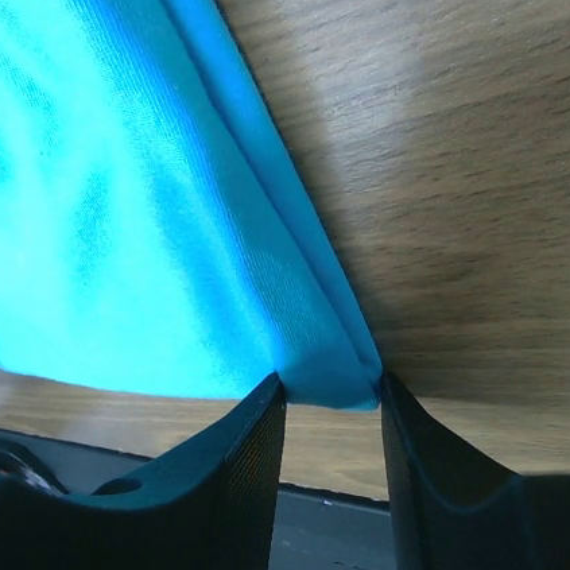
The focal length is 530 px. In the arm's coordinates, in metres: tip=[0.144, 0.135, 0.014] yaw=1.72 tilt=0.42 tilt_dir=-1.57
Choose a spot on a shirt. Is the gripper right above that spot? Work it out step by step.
Shirt: pixel (80, 190)
Going straight down, the gripper lands at: (331, 384)
Offset right in the picture ~ -0.060 m
Offset up in the picture ~ 0.051 m
Picture right, in the arm's axes = (cos(yaw), sin(yaw)) = (cos(1.72), sin(1.72)) = (-0.149, 0.989)
Picture up, in the arm's axes = (-sin(yaw), cos(yaw)) = (-0.989, -0.149)
Move = offset right * picture right + offset up * picture up = -0.060 * (-0.149, 0.989) + 0.051 * (-0.989, -0.149) = (-0.041, -0.067) m
Goal = tip + move = (0.144, 0.135) + (-0.041, -0.067) = (0.103, 0.068) m
Length of the move = sqrt((-0.041)**2 + (-0.067)**2) = 0.079 m
Lined up (within 0.02 m)? 0.079 >= 0.02, so no
